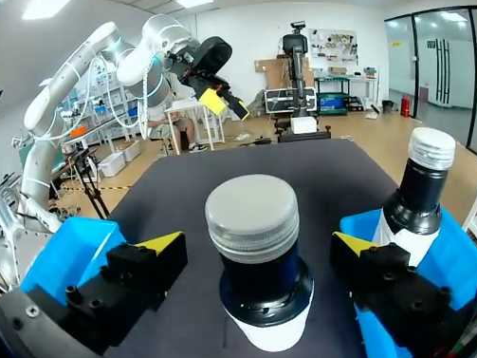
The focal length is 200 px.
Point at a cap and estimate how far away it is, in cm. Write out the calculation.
Position in the image: (251, 209)
Opposite edges: (208, 225), (298, 212)
Span in pixels = √((298 − 208)² + (225 − 212)²) = 91 px
Real span ≈ 3.7 cm
Distance = focal length × real span / span in pixels = 200 × 3.7 / 91 = 8.1 cm
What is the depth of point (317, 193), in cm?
40.4
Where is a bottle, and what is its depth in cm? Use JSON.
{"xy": [412, 216], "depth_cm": 12.5}
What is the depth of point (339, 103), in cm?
378.4
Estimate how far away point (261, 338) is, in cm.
10.5
